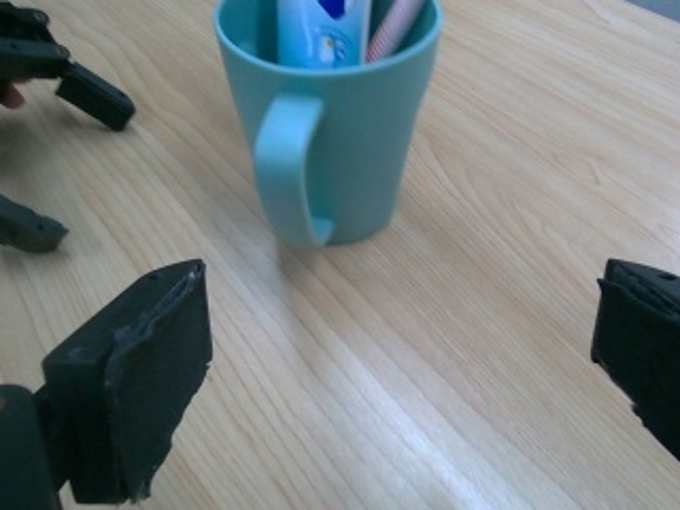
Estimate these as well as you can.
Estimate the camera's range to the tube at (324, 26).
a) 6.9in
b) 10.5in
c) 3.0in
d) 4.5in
a)

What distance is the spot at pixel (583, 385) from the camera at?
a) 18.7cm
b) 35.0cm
a)

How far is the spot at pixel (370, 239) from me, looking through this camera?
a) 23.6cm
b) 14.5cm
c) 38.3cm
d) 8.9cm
a)

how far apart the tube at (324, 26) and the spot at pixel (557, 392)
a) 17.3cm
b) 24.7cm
a)

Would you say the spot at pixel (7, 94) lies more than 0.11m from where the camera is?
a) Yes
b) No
a)

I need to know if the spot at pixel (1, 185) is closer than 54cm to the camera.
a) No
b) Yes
b)

